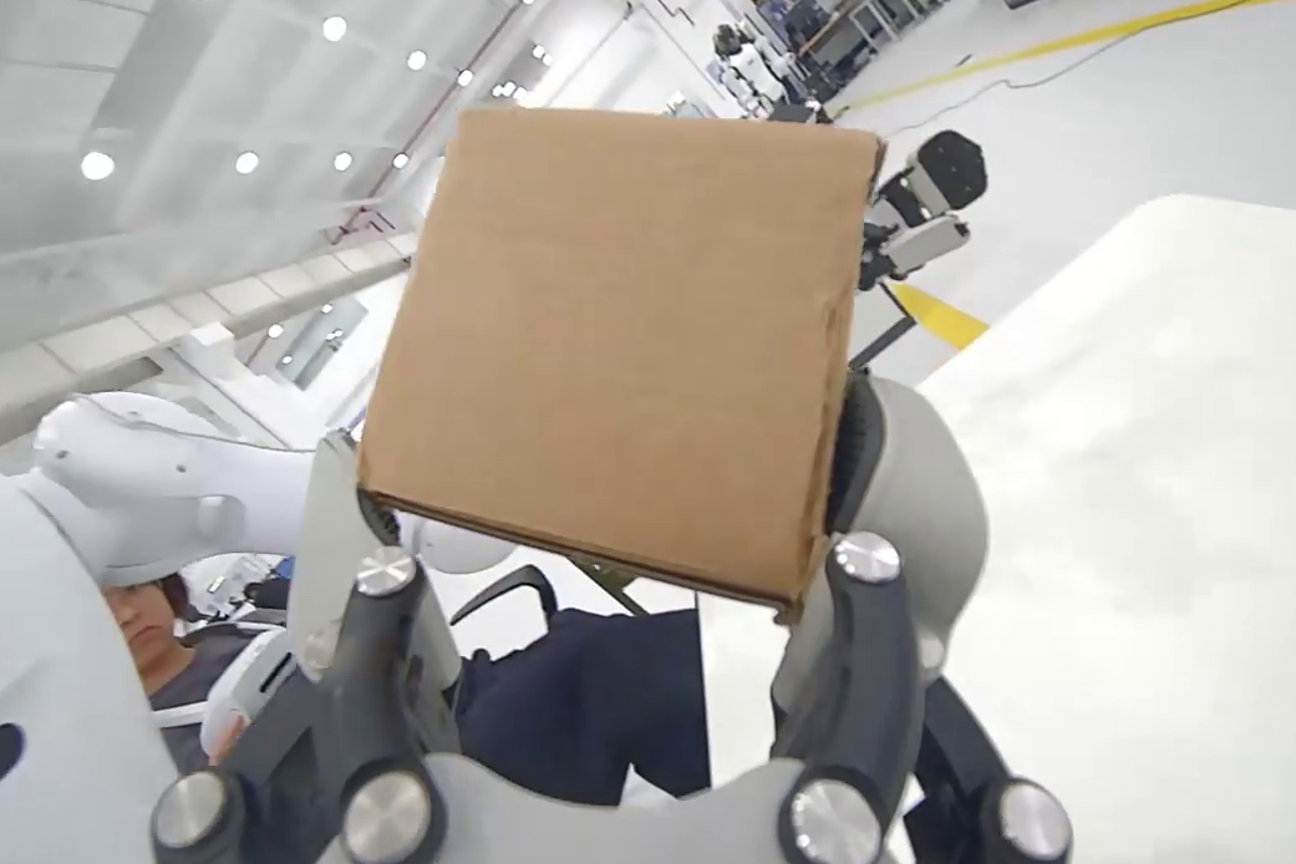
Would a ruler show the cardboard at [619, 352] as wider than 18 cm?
no
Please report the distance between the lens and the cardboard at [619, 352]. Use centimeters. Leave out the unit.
9.8
